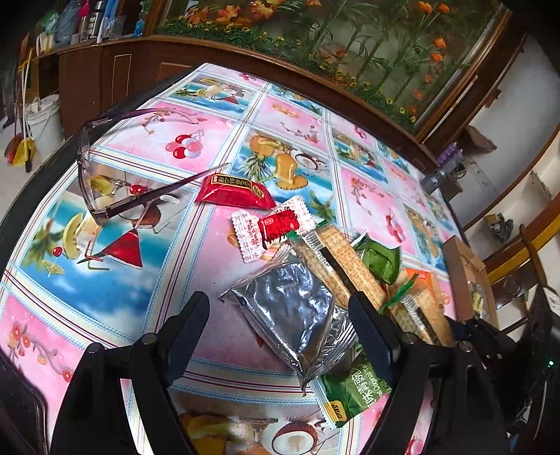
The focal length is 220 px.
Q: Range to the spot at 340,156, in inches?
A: 13.1 in.
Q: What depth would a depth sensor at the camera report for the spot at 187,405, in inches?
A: 3.5 in.
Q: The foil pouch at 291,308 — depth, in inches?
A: 4.9 in.
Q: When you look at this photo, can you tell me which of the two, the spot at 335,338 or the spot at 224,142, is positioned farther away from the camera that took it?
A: The spot at 224,142.
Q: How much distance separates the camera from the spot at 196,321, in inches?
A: 3.5 in.
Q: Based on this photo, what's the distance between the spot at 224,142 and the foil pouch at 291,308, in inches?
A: 7.8 in.
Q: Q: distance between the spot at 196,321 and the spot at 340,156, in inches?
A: 12.9 in.
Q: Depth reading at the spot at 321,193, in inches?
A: 9.7 in.
